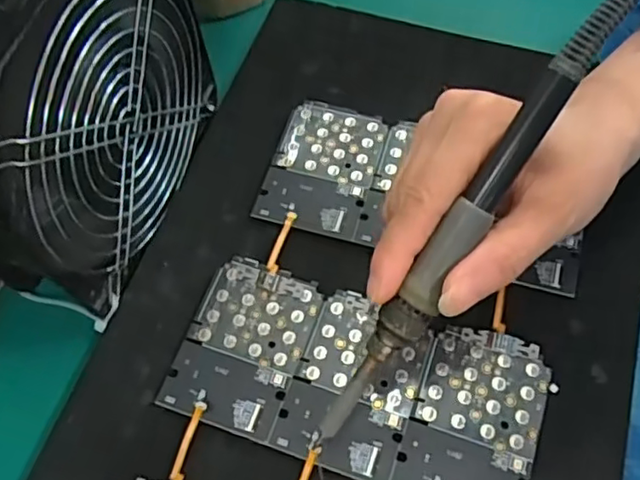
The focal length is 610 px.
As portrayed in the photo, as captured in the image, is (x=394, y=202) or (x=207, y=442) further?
(x=207, y=442)

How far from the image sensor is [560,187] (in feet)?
0.75

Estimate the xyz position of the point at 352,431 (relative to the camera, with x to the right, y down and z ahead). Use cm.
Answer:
(1.5, 8.5, 27.2)

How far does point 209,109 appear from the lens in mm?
359

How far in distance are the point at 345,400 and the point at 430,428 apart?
44mm

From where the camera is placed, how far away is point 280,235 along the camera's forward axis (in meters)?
0.32

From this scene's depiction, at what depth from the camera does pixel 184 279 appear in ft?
1.03

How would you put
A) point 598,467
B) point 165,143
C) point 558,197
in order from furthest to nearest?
1. point 165,143
2. point 598,467
3. point 558,197

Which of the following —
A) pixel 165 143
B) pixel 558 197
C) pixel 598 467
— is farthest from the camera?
pixel 165 143

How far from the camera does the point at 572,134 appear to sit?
0.783 feet

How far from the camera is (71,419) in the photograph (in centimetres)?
28.2

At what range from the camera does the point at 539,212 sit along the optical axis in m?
0.23

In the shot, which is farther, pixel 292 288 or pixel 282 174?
pixel 282 174

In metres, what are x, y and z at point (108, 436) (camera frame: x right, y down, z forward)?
(-0.096, 0.089, 0.279)

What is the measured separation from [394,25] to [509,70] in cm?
7.7

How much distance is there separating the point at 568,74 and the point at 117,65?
181 mm

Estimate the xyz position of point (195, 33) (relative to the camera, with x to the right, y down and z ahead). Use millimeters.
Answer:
(-63, -105, 311)

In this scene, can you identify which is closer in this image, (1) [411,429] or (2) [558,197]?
(2) [558,197]

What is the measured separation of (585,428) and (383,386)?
0.09m

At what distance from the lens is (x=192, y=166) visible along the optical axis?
345 millimetres

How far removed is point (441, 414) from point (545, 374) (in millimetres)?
51

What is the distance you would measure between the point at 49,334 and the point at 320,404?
147mm

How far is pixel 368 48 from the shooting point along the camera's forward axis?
14.73 inches
